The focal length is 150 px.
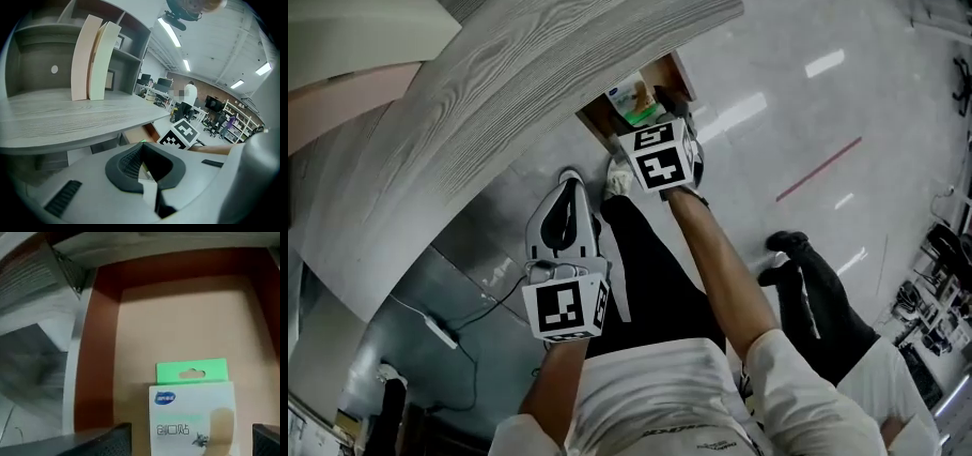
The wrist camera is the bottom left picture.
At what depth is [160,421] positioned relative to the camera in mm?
106

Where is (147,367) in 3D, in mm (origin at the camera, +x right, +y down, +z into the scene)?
(6, 22, 144)

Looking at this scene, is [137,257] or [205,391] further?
[137,257]

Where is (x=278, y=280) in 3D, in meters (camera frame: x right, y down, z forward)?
(0.103, -0.052, 0.083)

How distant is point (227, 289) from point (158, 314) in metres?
0.079

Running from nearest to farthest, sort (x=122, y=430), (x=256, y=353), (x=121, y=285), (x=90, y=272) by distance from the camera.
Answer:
(x=122, y=430)
(x=256, y=353)
(x=90, y=272)
(x=121, y=285)

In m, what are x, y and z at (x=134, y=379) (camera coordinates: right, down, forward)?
(-0.006, 0.033, 0.145)

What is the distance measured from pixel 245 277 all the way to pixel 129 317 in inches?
5.47

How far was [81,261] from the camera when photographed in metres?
0.127

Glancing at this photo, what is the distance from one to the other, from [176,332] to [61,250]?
11.7cm

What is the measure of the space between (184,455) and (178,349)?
0.088 m

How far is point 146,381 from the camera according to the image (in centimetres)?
14.0

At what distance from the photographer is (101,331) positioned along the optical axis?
0.145 metres

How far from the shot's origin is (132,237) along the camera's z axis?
0.333 ft

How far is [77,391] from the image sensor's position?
0.353 ft

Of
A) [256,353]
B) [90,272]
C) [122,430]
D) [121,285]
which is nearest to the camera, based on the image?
[122,430]

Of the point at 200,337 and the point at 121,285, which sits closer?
the point at 200,337

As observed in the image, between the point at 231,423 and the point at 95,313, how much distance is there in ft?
0.453

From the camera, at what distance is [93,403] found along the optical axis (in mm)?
120

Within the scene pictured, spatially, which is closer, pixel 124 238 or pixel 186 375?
pixel 124 238

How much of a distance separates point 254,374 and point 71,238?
0.175m

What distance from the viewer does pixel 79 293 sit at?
13.8 centimetres

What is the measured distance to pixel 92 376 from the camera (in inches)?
4.93
